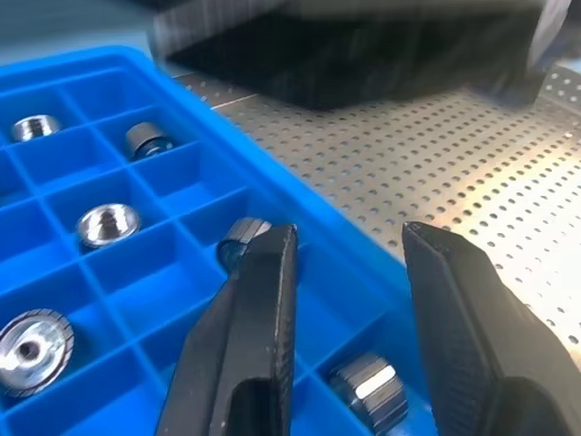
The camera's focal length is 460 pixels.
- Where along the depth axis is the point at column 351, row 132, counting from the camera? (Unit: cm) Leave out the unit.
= 40.8
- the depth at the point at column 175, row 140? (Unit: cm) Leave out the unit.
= 32.2
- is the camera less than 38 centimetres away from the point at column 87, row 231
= Yes.
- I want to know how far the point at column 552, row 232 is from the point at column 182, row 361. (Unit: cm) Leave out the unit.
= 35.0
